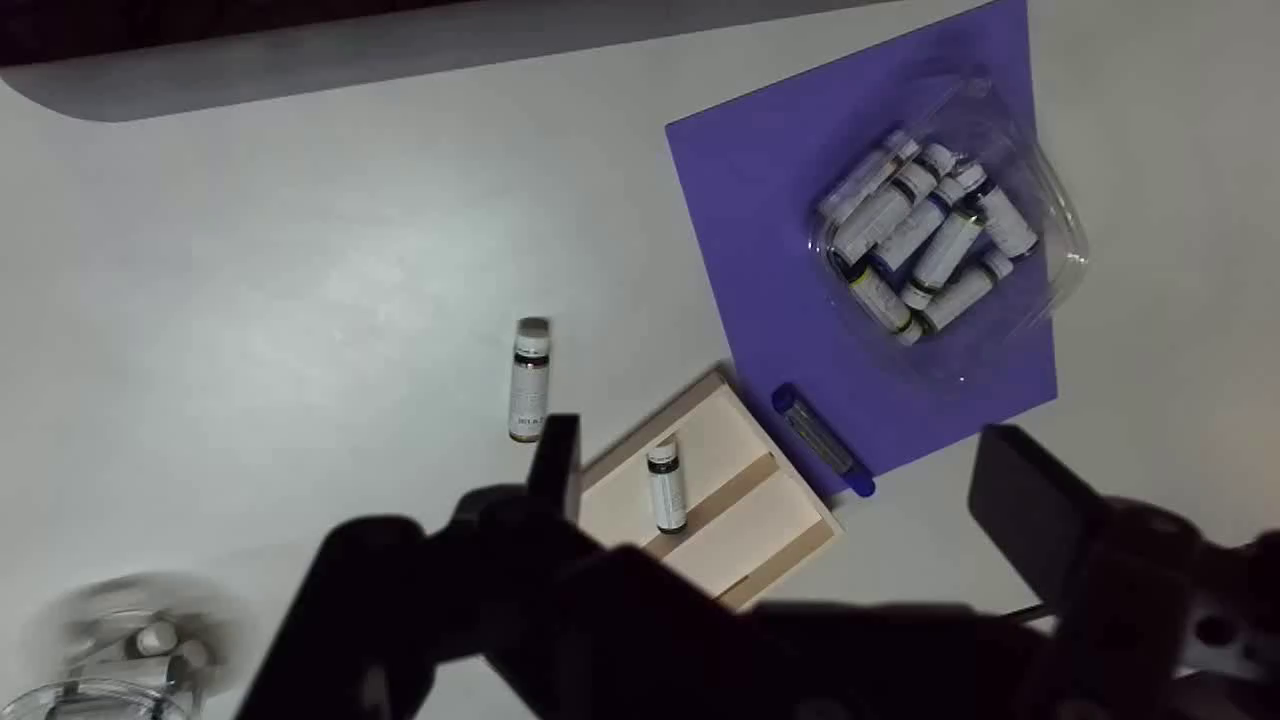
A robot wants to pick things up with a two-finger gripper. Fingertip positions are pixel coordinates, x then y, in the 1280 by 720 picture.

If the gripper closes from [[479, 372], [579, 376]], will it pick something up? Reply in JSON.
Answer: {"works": true}

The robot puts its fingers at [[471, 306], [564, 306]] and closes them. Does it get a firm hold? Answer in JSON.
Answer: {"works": false, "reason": "misses"}

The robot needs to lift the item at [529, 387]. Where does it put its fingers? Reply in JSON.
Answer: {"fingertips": [[497, 382], [561, 384]]}

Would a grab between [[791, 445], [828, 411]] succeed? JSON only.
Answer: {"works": true}

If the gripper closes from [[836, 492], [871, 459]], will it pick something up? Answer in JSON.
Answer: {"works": false, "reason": "off_balance"}

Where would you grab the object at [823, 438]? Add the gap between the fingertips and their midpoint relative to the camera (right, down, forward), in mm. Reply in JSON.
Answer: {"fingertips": [[801, 456], [838, 423]], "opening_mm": 40, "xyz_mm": [142, 61, 588]}

